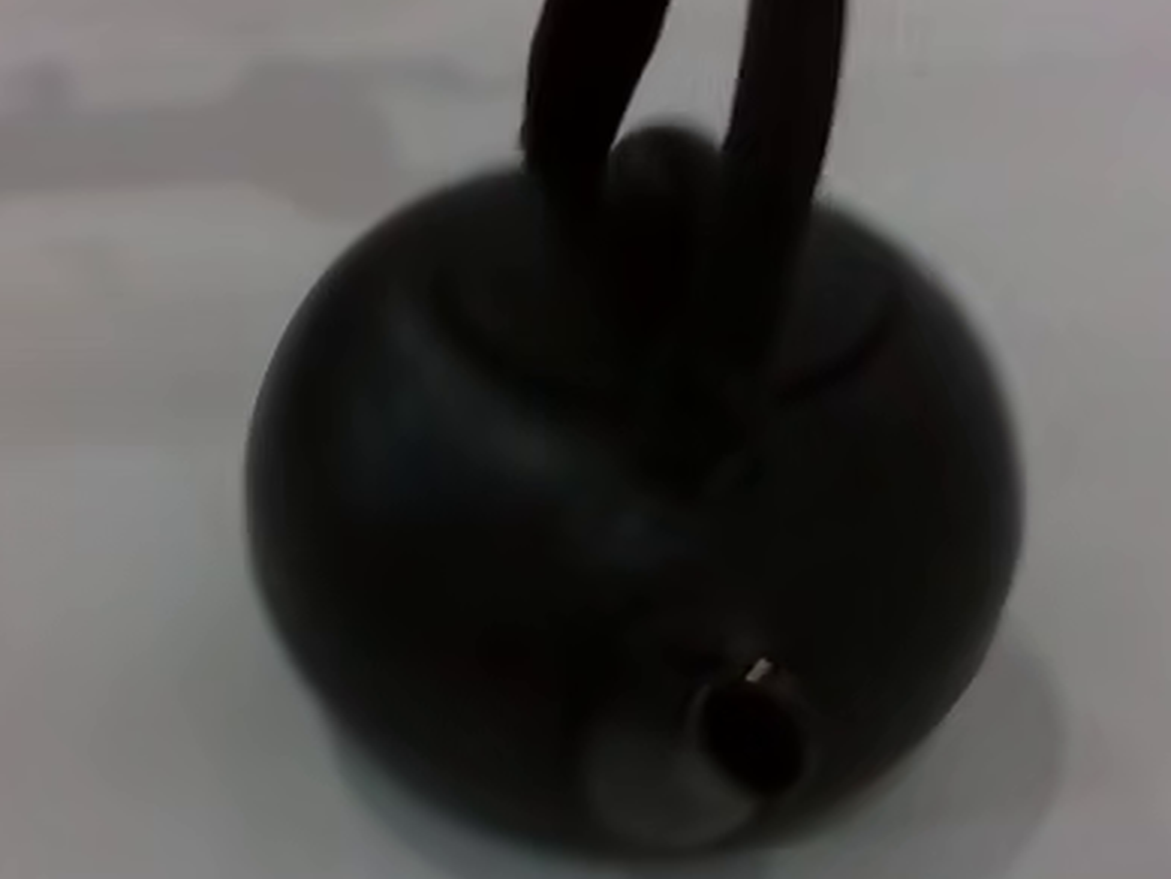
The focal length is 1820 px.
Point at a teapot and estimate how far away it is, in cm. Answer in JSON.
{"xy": [621, 531], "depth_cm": 24.4}
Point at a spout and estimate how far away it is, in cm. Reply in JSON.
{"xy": [742, 739], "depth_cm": 20.5}
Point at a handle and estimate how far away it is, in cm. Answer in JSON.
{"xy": [790, 91], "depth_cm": 22.0}
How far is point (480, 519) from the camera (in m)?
0.251
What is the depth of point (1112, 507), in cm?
37.9
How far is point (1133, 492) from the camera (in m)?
0.383
